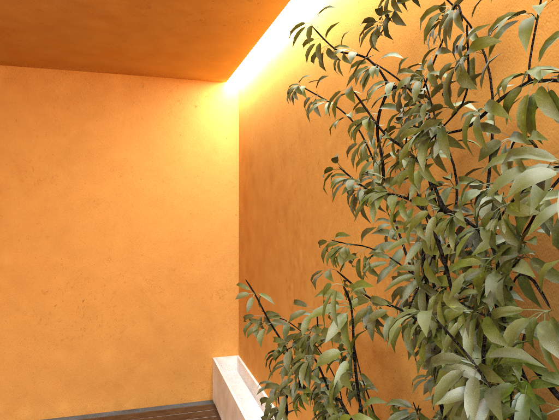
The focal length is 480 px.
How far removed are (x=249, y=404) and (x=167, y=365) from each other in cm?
100

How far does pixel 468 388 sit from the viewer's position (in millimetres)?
743

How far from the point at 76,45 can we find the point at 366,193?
2945mm

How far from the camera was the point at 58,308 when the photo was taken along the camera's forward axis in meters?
4.18

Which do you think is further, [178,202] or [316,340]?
[178,202]

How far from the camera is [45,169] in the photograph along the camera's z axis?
163 inches

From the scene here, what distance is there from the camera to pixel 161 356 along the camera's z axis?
4444 millimetres

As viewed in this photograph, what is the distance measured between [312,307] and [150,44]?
7.22 ft

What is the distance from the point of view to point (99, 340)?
4.28m

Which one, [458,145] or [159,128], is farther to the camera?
[159,128]

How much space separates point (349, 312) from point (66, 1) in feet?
7.60

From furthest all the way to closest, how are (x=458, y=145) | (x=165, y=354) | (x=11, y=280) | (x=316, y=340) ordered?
(x=165, y=354), (x=11, y=280), (x=316, y=340), (x=458, y=145)

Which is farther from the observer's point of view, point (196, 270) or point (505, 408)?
point (196, 270)

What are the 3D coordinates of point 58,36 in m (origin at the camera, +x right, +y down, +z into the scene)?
(-1.52, -1.19, 3.33)

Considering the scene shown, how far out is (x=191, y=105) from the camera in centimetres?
449

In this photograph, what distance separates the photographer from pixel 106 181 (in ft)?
14.1

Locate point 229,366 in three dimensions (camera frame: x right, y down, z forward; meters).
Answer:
(-0.48, 1.48, 4.61)

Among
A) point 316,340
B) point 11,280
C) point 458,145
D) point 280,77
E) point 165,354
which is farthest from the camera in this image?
point 165,354

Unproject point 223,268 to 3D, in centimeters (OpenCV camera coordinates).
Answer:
(-53, 56, 460)

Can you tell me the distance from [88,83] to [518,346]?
163 inches

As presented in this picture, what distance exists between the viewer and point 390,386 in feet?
6.30

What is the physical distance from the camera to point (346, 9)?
2310 mm

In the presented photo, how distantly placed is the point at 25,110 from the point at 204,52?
1.67 m
